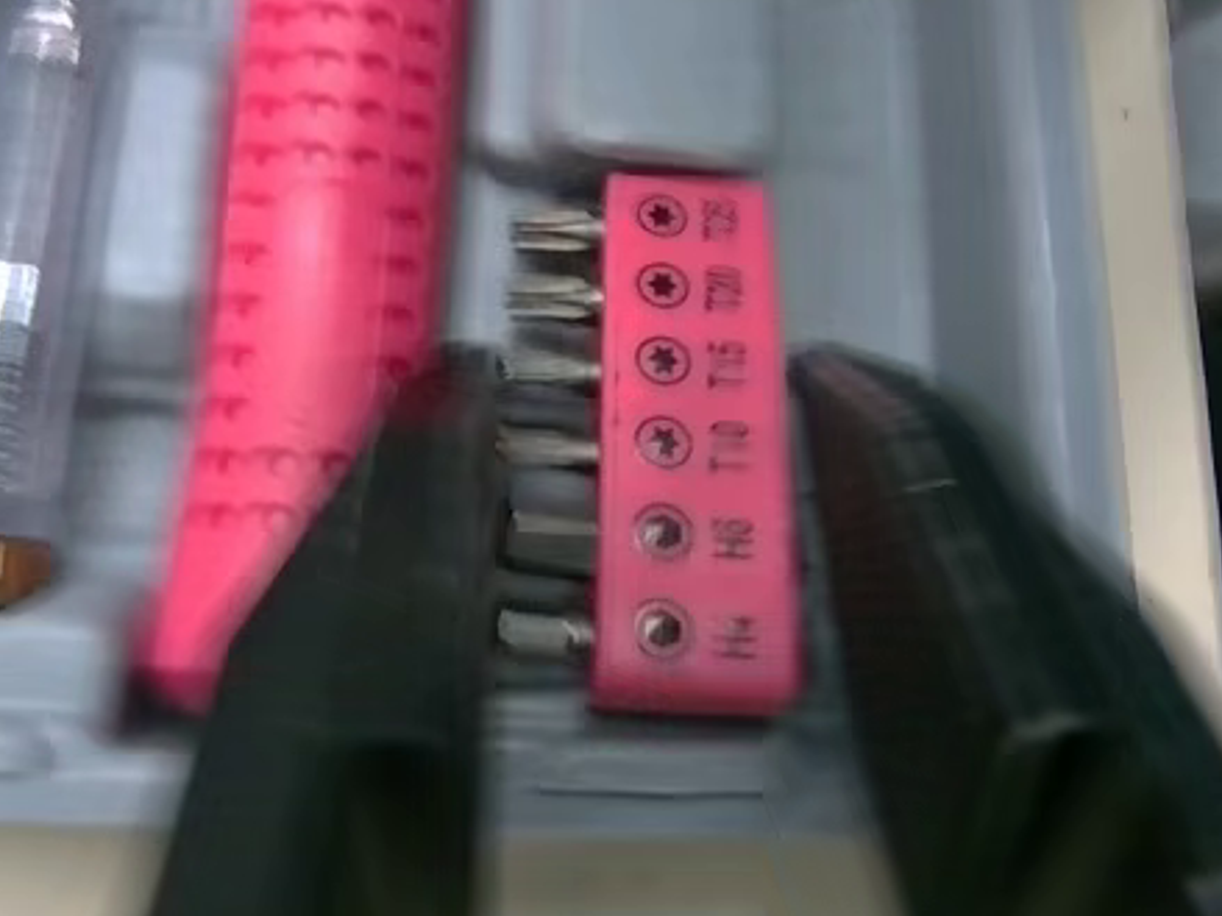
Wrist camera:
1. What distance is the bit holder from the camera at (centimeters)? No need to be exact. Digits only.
9
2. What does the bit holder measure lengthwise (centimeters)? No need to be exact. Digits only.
5
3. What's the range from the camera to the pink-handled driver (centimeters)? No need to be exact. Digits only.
9
